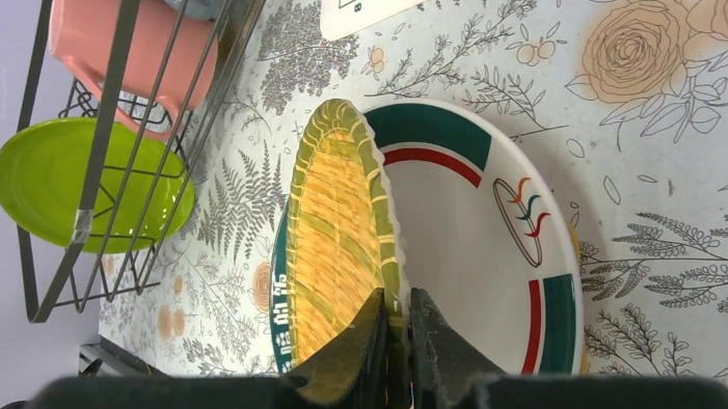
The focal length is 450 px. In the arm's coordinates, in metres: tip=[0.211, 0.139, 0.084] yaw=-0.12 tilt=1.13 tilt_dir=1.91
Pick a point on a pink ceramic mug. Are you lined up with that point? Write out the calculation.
Pink ceramic mug: at (79, 56)
Spot straight below the gripper: (501, 293)
Gap right in the picture ~ -0.285 m
Gap up in the picture ~ 0.169 m
Picture right, in the arm's axes = (cos(yaw), sin(yaw)) = (cos(-0.12), sin(-0.12)) = (0.993, -0.120)
Picture up, in the arm's axes = (-sin(yaw), cos(yaw)) = (0.120, 0.993)
Move = gap right * picture right + gap up * picture up = -0.285 * (0.993, -0.120) + 0.169 * (0.120, 0.993) = (-0.263, 0.202) m
Target = tip + move = (0.211, 0.139) + (-0.263, 0.202) = (-0.052, 0.341) m
Distance to move = sqrt((-0.263)**2 + 0.202**2) = 0.332 m
Lined up (within 0.02 m)? 0.332 >= 0.02, so no
